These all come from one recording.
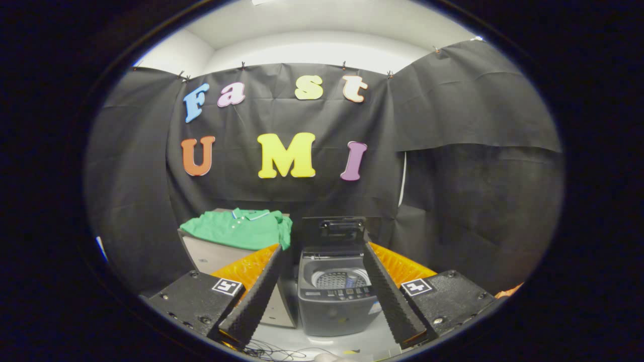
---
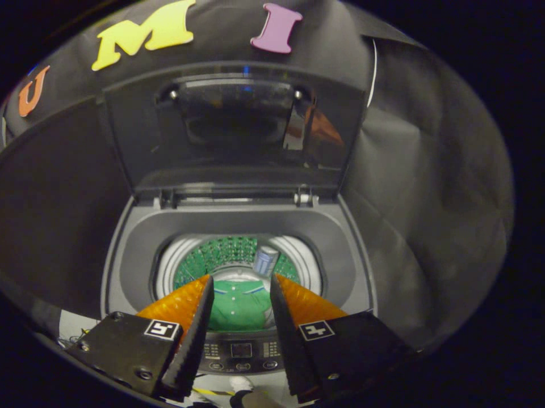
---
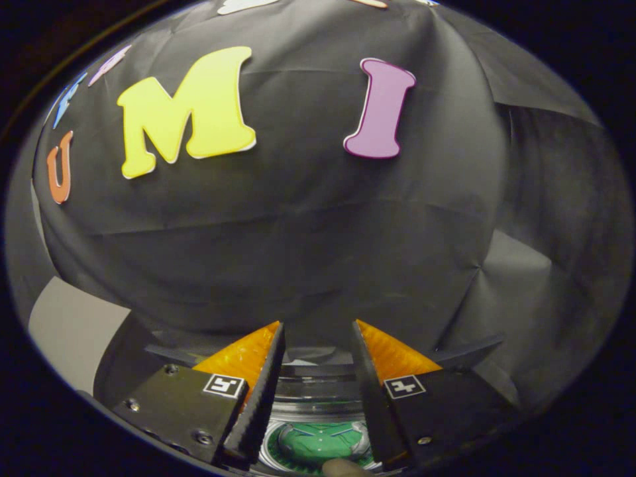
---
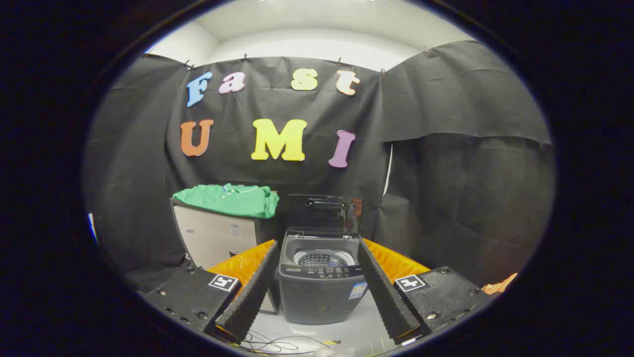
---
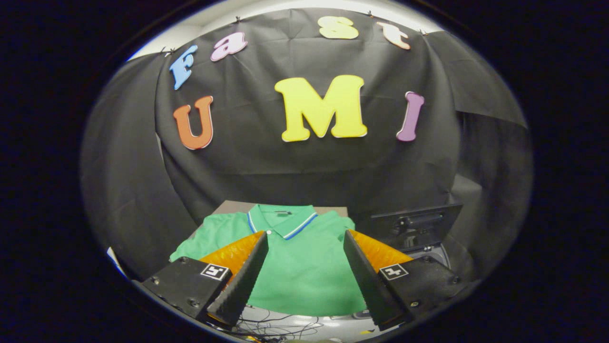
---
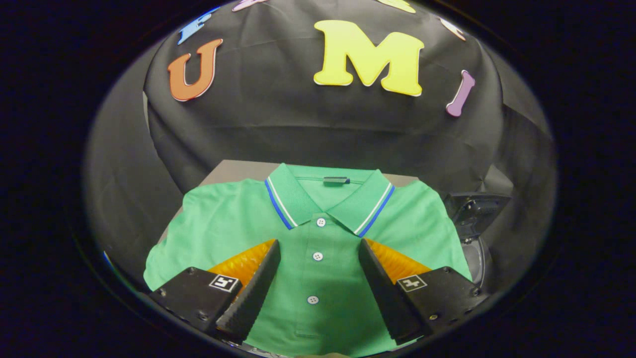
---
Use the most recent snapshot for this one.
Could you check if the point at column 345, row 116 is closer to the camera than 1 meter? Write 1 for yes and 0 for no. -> 1
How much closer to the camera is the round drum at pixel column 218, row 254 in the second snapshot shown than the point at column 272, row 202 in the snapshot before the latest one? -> 0.481 meters
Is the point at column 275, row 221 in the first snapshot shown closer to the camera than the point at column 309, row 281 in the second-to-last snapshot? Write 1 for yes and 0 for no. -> 0
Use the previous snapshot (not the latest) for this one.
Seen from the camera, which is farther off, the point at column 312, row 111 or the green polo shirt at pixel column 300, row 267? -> The point at column 312, row 111
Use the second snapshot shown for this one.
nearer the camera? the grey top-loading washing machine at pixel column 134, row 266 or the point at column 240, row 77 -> The point at column 240, row 77
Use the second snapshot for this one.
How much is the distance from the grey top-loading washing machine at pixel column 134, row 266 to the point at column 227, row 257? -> 0.183 meters
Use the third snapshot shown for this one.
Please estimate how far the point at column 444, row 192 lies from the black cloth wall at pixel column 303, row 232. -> 0.389 meters
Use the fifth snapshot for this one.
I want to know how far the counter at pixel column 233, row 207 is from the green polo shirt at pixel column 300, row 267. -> 0.298 meters
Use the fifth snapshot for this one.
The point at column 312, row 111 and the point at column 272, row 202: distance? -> 0.569 meters
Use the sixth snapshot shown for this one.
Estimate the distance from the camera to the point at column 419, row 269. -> 0.080 meters
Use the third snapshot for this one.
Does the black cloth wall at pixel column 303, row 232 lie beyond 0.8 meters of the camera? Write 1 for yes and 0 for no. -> 0
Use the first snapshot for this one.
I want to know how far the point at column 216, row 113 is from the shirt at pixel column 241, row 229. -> 0.981 meters
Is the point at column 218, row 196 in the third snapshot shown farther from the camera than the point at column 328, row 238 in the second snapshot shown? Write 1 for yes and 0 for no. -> 1
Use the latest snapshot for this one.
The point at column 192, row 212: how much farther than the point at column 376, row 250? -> 0.039 meters
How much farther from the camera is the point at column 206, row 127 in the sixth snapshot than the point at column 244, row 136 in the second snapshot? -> 0.259 meters
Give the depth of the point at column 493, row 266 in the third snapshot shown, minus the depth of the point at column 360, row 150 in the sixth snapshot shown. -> -0.196 meters
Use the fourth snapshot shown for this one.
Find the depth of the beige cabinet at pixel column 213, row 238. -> 0.440 meters
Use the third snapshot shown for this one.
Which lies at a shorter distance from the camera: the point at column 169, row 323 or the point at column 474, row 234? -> The point at column 474, row 234
